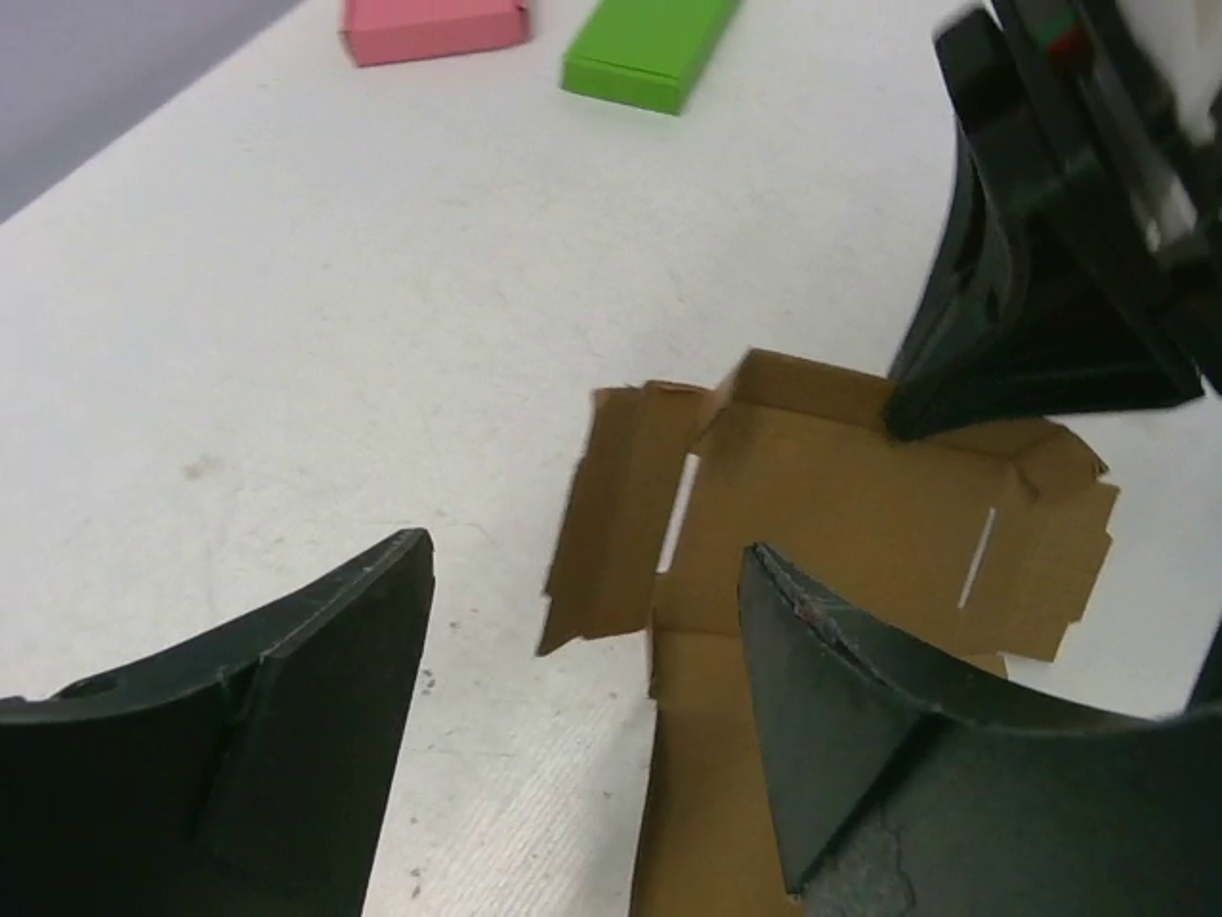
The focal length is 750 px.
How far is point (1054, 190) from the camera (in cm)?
13.1
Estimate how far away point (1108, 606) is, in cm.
32.4
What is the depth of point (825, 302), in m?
0.409
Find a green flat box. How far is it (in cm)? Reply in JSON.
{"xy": [650, 48], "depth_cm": 48.4}
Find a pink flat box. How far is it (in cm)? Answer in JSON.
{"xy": [436, 29], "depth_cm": 51.8}
